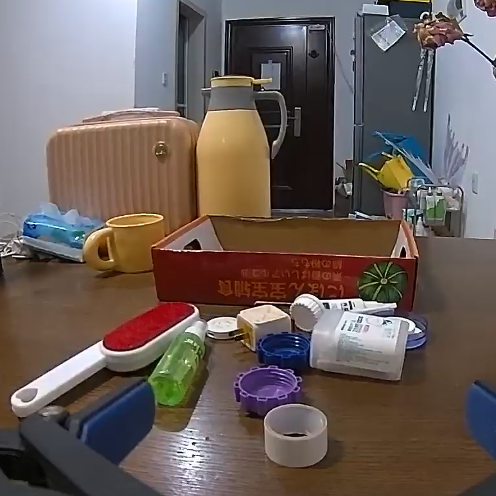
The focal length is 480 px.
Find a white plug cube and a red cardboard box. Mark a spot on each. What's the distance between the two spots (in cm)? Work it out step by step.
White plug cube: at (263, 321), depth ≈ 47.2 cm
Red cardboard box: at (285, 283), depth ≈ 57.3 cm
Gap across the image ≈ 3.9 cm
Depth gap = 57.3 − 47.2 = 10.1 cm
Distance = √(gap across the image² + depth gap²) = √(3.9² + 10.1²) = 10.8 cm
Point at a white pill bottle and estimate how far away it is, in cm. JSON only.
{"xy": [362, 344], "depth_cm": 41.3}
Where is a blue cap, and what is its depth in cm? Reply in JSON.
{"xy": [285, 350], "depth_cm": 46.1}
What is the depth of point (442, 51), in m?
2.808
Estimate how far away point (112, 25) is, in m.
2.703
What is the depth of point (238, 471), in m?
0.304
